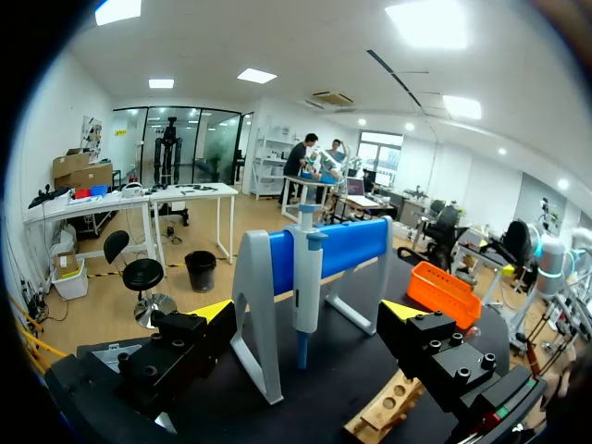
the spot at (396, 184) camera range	518cm
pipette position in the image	(305, 288)
